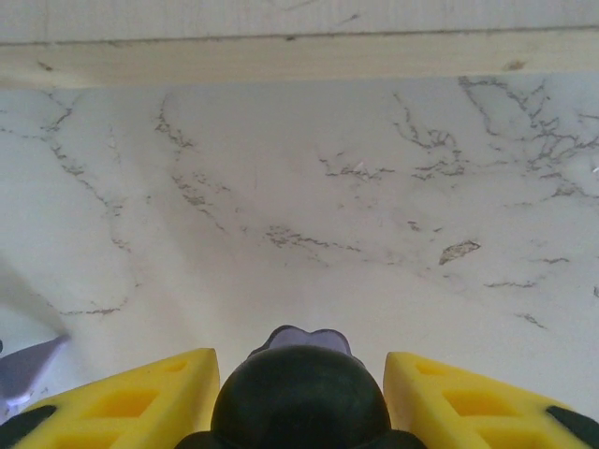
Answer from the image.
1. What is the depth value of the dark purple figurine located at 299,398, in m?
around 0.068 metres
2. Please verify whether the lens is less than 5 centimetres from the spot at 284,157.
no
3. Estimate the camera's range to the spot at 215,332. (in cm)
around 11.8 centimetres
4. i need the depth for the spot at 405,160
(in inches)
around 4.8 inches
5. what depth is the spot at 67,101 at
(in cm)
around 12.0 centimetres
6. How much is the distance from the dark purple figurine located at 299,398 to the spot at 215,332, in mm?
around 57 millimetres
